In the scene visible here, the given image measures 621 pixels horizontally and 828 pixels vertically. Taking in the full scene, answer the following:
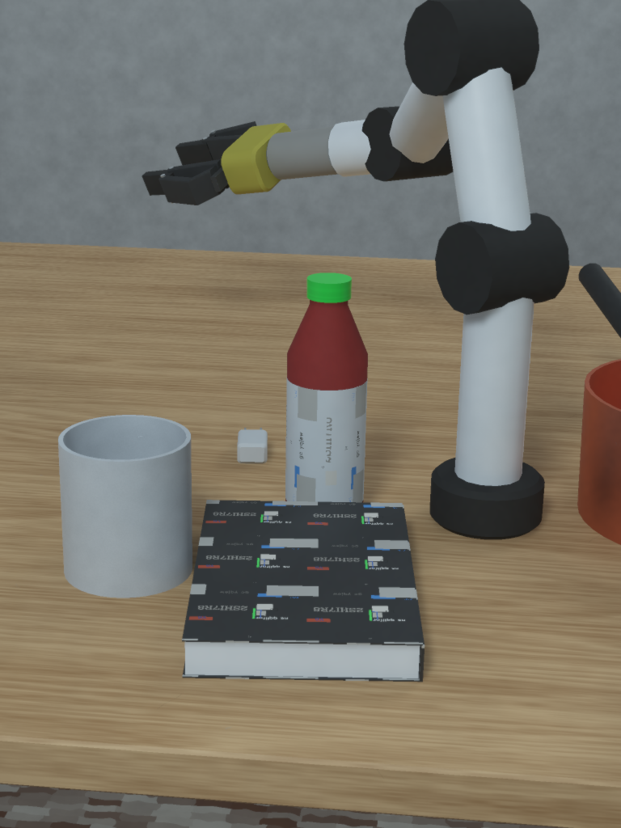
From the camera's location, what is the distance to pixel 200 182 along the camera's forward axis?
4.166 feet

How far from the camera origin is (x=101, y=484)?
2.839ft

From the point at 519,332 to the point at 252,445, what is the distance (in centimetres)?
25.1

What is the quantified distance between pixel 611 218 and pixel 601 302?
10.497 ft

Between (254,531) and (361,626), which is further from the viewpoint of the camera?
(254,531)

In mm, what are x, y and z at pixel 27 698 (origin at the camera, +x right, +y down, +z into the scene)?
(-154, 155, 777)

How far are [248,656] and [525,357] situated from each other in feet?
0.978

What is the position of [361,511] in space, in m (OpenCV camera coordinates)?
(0.034, 0.066, 0.963)

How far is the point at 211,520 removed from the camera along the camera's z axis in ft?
3.101

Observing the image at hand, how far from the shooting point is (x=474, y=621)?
0.869 meters

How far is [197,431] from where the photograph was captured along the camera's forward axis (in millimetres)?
1171

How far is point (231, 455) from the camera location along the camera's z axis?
112.1cm

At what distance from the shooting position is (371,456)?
3.691 feet

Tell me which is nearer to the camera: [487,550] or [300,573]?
[300,573]

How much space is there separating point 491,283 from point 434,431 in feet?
0.938

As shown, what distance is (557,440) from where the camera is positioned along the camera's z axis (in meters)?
1.166

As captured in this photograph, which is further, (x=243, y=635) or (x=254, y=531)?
(x=254, y=531)

